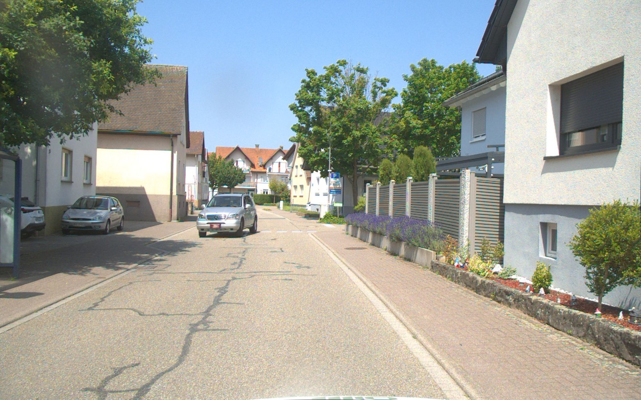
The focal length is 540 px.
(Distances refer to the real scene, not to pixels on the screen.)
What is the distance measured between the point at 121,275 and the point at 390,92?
28.5 meters

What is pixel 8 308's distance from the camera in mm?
7631

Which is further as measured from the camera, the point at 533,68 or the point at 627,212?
the point at 533,68

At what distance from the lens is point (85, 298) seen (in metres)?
8.78

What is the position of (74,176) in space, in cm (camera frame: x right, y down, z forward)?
(-1138, -90, 2441)

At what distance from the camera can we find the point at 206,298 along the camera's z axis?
8580 mm

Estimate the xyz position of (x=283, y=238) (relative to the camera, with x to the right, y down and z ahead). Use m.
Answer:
(-1.72, 1.63, 21.82)

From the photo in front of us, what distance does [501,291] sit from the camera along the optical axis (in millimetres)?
8024

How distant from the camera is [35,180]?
65.9ft

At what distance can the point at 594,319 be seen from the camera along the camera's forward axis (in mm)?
5649

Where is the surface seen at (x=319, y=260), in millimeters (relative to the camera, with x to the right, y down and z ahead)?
(-157, 1619, 14390)

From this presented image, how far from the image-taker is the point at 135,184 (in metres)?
33.8

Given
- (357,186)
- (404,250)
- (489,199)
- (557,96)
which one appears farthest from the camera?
(357,186)

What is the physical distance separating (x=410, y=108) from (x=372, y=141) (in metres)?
3.86

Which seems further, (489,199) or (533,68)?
(489,199)

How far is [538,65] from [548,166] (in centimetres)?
186

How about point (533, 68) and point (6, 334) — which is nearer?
point (6, 334)

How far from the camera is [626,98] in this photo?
7.49 meters

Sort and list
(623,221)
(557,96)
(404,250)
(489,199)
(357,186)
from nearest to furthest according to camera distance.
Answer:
(623,221) → (557,96) → (489,199) → (404,250) → (357,186)

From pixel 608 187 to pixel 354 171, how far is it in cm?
3104

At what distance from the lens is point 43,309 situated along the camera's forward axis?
25.9ft

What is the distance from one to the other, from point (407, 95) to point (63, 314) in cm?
3518

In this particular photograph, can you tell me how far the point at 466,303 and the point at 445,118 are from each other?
37565 mm
